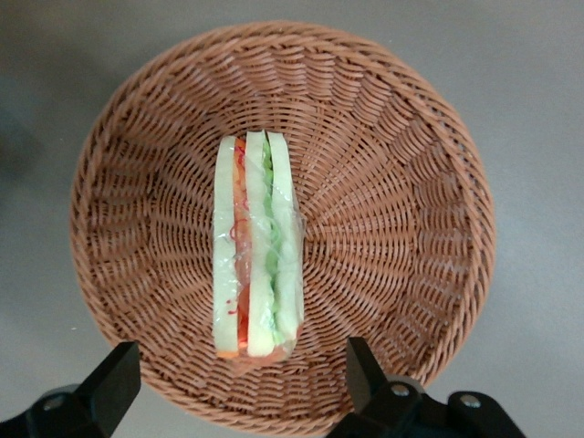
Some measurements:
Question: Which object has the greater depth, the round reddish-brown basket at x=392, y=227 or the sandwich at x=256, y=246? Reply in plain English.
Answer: Between the round reddish-brown basket at x=392, y=227 and the sandwich at x=256, y=246, the one lying at greater depth is the round reddish-brown basket.

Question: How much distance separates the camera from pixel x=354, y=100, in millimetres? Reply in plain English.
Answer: The z-distance from the camera to pixel x=354, y=100 is 247 mm.

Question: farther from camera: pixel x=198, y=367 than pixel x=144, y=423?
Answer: no

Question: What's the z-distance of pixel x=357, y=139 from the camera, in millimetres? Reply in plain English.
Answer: The distance between the lens and pixel x=357, y=139 is 262 mm.

